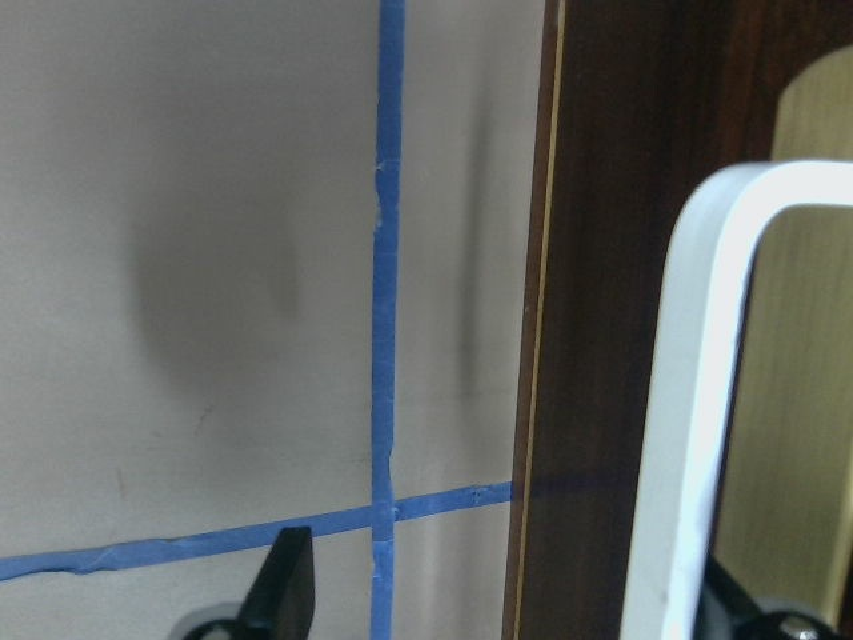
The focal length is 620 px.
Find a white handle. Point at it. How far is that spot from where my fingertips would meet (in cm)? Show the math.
Where the fingertips would meet: pixel (478, 544), depth ≈ 16.0 cm
White handle: pixel (693, 402), depth ≈ 12.9 cm
Ahead = object depth − fingertip depth = 12.9 − 16.0 = -3.1 cm
Right of the fingertips ≈ 4.2 cm
Down from the fingertips ≈ -4.1 cm
Total distance = √(ahead² + right² + down²) = √((-3.1)² + 4.2² + (-4.1)²) = 6.6 cm
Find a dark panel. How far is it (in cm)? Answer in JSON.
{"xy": [600, 266], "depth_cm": 22.6}
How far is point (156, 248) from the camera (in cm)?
21.7
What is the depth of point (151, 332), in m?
0.222
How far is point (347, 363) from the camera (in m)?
0.251
